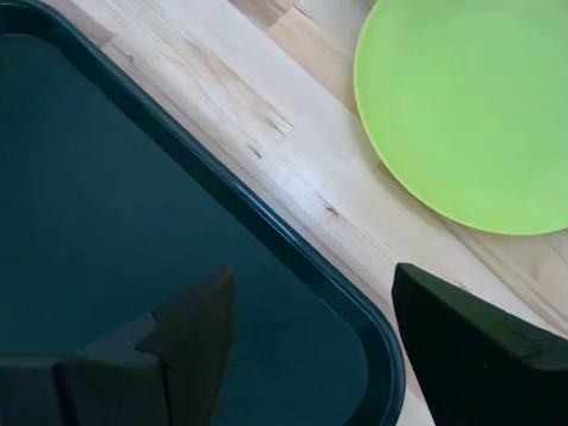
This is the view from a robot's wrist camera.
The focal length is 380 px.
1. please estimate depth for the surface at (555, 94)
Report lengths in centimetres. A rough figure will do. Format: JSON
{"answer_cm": 34}
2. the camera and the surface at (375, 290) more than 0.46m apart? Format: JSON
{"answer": false}
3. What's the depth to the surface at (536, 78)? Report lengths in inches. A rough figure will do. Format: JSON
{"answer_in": 13}
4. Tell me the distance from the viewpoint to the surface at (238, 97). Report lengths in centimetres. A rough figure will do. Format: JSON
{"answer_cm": 32}
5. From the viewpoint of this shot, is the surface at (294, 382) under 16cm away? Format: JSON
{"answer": false}
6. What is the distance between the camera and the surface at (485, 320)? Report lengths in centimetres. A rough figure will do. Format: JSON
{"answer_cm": 7}
